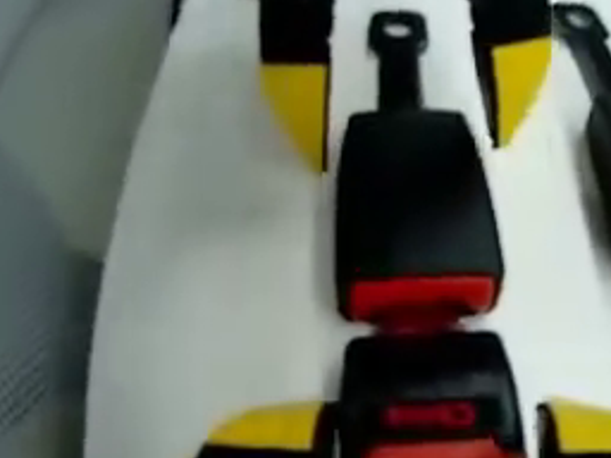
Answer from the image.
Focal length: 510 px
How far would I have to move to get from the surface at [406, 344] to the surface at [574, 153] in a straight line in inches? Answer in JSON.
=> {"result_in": 4.5}
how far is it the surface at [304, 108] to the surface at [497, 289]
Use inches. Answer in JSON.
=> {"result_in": 3.2}
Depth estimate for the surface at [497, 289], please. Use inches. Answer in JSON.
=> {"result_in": 5.4}
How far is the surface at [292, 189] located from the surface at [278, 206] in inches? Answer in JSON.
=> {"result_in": 0.3}
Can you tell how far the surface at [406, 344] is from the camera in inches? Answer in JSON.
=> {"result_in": 5.1}
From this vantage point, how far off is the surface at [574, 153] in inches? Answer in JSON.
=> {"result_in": 7.2}
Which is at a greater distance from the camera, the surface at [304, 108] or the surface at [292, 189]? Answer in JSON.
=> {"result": "surface at [292, 189]"}
